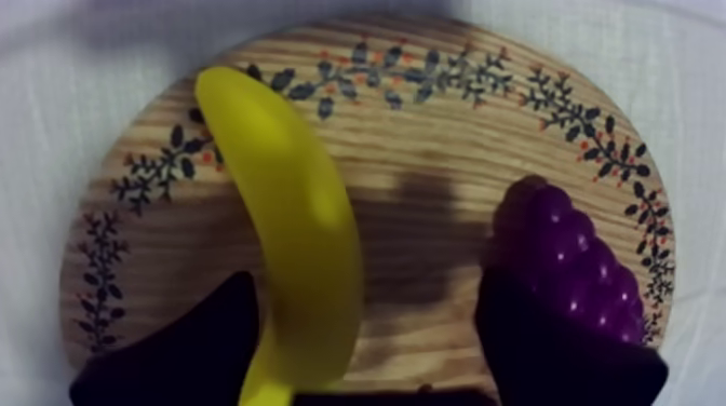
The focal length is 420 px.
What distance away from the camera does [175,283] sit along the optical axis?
0.160 metres

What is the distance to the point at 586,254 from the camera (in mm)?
145

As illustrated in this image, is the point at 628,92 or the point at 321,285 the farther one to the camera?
the point at 628,92

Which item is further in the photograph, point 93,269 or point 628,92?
point 628,92

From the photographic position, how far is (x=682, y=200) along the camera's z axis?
0.195 m

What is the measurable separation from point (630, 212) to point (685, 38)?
117 mm

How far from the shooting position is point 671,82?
0.586 ft

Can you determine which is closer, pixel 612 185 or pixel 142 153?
pixel 142 153

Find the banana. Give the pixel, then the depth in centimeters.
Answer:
(293, 227), 12.9 centimeters

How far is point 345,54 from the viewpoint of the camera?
0.141m

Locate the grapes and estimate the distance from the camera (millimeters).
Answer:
(573, 270), 144 millimeters

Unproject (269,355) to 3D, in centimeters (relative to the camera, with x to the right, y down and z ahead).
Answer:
(-3.5, 5.6, 14.8)

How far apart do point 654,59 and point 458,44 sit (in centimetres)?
12.6

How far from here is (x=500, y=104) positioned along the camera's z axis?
156 mm

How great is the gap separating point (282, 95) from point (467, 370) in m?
0.157

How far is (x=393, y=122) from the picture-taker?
153mm

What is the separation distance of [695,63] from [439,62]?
0.175 m

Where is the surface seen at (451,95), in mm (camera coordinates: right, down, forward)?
(34, -42, 152)

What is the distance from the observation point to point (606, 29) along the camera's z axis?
0.167 m
